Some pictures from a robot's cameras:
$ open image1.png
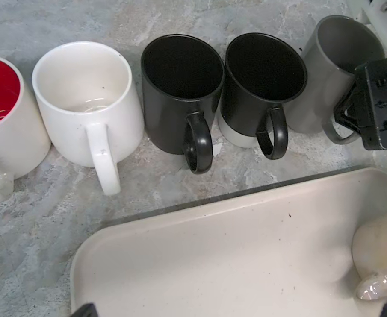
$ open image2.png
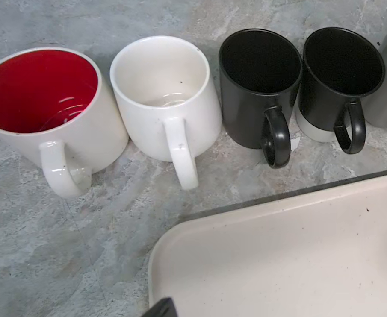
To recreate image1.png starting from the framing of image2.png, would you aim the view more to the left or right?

right

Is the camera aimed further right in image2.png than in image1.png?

no

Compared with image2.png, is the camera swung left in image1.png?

no

